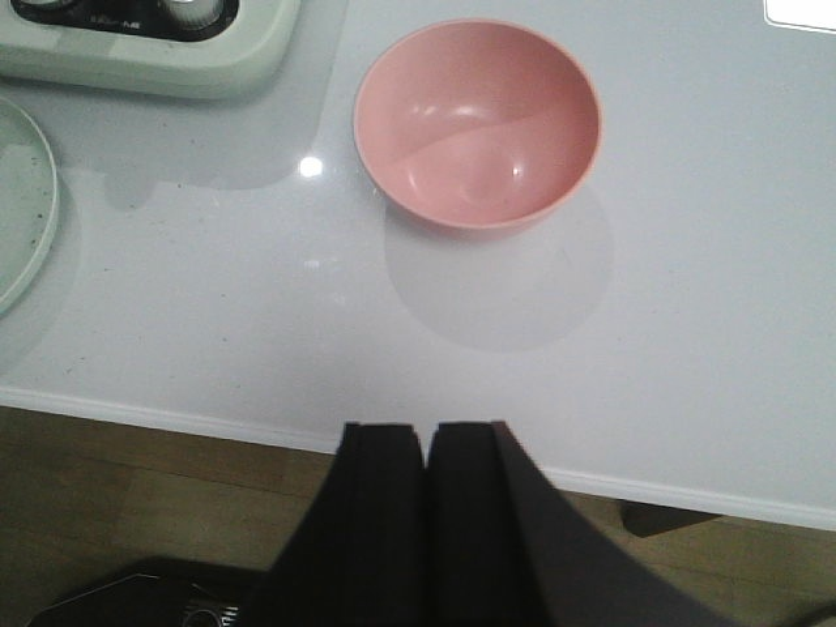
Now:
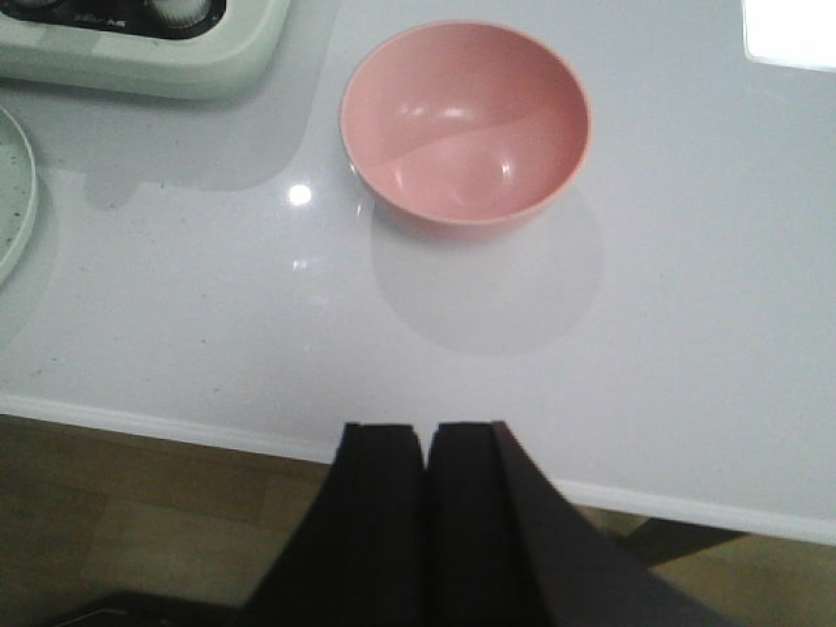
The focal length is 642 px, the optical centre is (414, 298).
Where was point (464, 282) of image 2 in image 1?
[474, 281]
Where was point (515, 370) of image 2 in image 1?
[523, 368]
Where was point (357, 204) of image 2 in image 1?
[370, 203]
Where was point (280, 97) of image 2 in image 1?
[293, 93]
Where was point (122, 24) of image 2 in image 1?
[136, 25]
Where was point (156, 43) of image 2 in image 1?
[170, 45]
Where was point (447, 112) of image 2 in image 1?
[458, 111]
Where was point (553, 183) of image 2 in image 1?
[562, 184]
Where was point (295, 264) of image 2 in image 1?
[310, 263]
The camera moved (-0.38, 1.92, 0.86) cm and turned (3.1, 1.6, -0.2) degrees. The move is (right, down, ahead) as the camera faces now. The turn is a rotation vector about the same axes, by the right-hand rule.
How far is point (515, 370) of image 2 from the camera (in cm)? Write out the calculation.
Same point in image 1: (523, 368)
Lens distortion: small
Corrected for the turn = (523, 368) rotated by (-3.1, -1.6, 0.2) degrees = (505, 403)
Shift in y = 403 − 370 = 33 px
Pixels from centre = 403 − 298 = 105 px
Depth = (focal length × move down − pixels from centre × move ahead) / shift = (642 × 1.92 − 105 × 0.86) / 33 = (1232.64 − 90.3) / 33 = 1142.34 / 33 = 34.6 cm
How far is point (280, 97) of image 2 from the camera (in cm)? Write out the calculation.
Same point in image 1: (293, 93)
Lens distortion: small
Corrected for the turn = (293, 93) rotated by (-3.1, -1.6, 0.2) degrees = (277, 129)
Shift in y = 129 − 97 = 32 px
Pixels from centre = 129 − 298 = -169 px
Depth = (focal length × move down − pixels from centre × move ahead) / shift = (642 × 1.92 − (-169) × 0.86) / 32 = (1232.64 − (-145.34)) / 32 = 1377.98 / 32 = 43.1 cm
